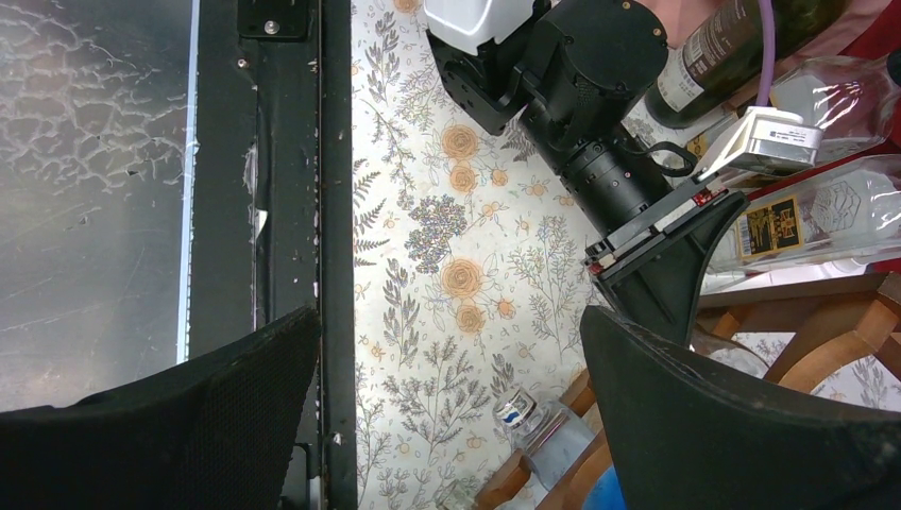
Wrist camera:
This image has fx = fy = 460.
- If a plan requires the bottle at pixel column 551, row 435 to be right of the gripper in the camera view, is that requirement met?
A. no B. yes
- B
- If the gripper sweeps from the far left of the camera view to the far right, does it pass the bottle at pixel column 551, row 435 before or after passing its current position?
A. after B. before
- A
